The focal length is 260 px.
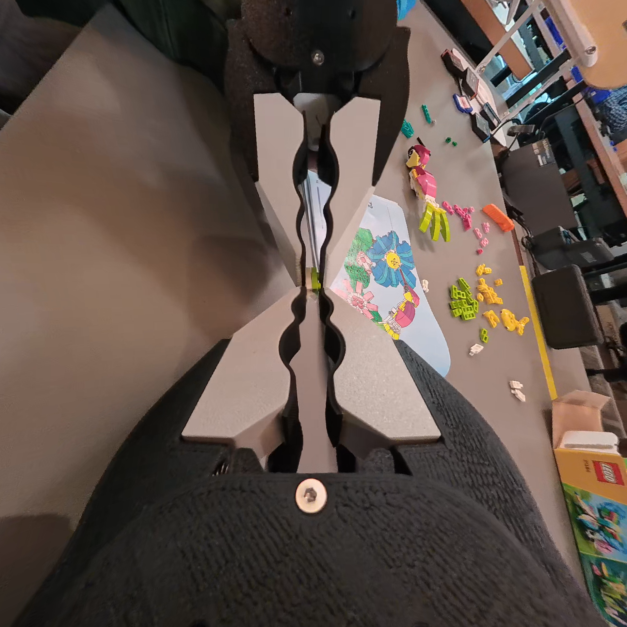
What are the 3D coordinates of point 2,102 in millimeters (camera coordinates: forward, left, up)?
(282, 334, 227)

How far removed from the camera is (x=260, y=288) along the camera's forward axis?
0.589 ft

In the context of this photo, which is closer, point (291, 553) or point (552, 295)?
point (291, 553)

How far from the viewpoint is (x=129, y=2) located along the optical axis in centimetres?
16.5

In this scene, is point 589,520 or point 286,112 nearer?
point 286,112

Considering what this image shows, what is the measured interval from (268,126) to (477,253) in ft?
1.166

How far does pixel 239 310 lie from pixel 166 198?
8.2cm

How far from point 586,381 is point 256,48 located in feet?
2.146

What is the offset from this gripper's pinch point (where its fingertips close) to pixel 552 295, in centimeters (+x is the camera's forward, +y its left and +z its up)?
(27.3, -38.8, 1.6)

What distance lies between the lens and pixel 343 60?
0.125 metres

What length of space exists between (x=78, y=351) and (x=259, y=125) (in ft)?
0.456

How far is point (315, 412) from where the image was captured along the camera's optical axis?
6.89 inches

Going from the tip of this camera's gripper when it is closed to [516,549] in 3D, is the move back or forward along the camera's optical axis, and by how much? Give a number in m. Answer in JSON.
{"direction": "back", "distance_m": 0.109}

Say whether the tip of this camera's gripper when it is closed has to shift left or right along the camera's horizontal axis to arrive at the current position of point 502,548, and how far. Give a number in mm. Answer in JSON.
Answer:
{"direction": "right", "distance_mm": 32}

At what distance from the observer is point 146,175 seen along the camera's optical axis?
0.160 metres

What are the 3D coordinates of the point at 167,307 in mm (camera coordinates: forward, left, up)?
(146, 81, 3)

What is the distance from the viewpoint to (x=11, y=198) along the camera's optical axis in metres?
0.124

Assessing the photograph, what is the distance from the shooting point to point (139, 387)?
5.08 inches

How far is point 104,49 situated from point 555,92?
9.088 ft

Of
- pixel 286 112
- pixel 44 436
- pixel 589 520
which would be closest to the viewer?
pixel 44 436

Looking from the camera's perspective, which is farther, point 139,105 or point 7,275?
point 139,105

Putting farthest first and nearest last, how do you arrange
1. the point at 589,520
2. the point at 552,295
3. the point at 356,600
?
the point at 552,295, the point at 589,520, the point at 356,600

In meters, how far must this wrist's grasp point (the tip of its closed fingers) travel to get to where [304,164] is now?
0.077

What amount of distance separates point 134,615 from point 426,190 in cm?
36.4

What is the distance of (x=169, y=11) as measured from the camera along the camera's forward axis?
0.166 metres

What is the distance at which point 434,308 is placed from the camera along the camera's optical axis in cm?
28.1

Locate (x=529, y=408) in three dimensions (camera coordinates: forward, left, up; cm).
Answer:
(32.7, -26.8, -11.8)
